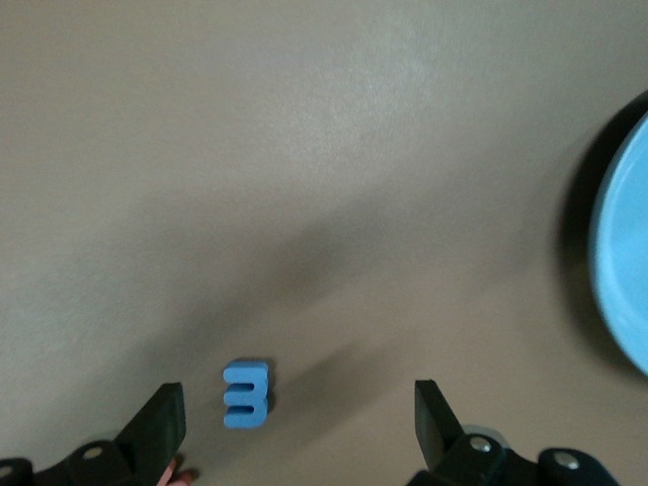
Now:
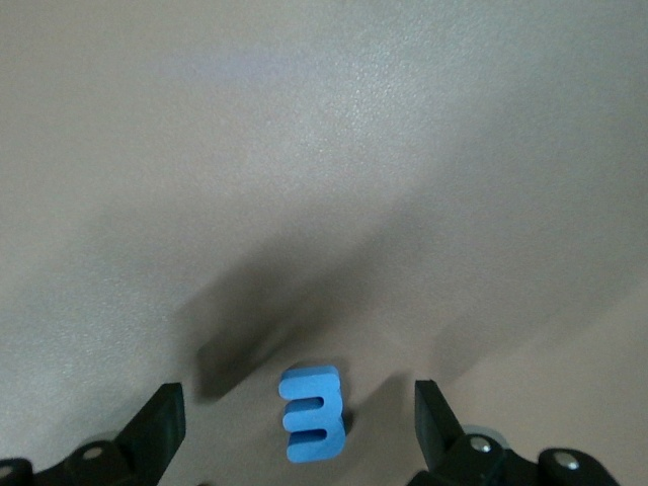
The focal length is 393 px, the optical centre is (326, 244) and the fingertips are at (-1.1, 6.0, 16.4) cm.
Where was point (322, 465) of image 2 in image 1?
[248, 431]
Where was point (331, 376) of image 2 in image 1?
[261, 369]
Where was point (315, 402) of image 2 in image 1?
[248, 387]
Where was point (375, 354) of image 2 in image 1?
[297, 354]
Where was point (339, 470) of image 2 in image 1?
[261, 436]
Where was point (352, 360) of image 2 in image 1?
[279, 359]
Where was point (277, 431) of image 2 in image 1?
[219, 404]
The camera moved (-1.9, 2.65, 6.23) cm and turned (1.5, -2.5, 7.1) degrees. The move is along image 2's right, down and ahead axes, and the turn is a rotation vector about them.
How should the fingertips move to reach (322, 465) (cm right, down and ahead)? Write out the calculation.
In image 1: (248, 431)
Lens distortion: small
Without the rotation = (248, 431) rotated by (-1.5, 2.5, -7.1) degrees = (289, 450)
Disparity in x = 289 - 322 = -33 px
Pixels from centre = 289 - 326 = -37 px
Depth = (focal length · move right - pixels from centre · move ahead) / disparity = (393 · (-1.9) - (-37) · 6.23) / (-33) = (-746.7 - (-230.51)) / (-33) = -516.19 / (-33) = 15.6 cm
Right of the camera = (x - centre x) · depth / focal length = (322 - 326) · 15.6 / 393 = -0.2 cm
Down from the camera = (y - centre y) · depth / focal length = (465 - 244) · 15.6 / 393 = 8.8 cm
From the fingertips = (right, down, depth) - fingertips = (-0.2, 8.8, 15.6) - (-1.1, 6.0, 16.4) = (0.9, 2.8, -0.8) cm
If I closed now, would that point be between the fingertips? no
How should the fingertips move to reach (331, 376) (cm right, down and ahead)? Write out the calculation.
In image 1: (261, 369)
Lens distortion: small
Without the rotation = (261, 369) rotated by (-1.5, 2.5, -7.1) degrees = (295, 386)
Disparity in x = 295 - 331 = -36 px
Pixels from centre = 295 - 326 = -31 px
Depth = (focal length · move right - pixels from centre · move ahead) / disparity = (393 · (-1.9) - (-31) · 6.23) / (-36) = (-746.7 - (-193.13)) / (-36) = -553.57 / (-36) = 15.4 cm
Right of the camera = (x - centre x) · depth / focal length = (331 - 326) · 15.4 / 393 = 0.2 cm
Down from the camera = (y - centre y) · depth / focal length = (376 - 244) · 15.4 / 393 = 5.2 cm
From the fingertips = (right, down, depth) - fingertips = (0.2, 5.2, 15.4) - (-1.1, 6.0, 16.4) = (1.3, -0.8, -1.0) cm
If I closed now, would that point be between the fingertips? yes
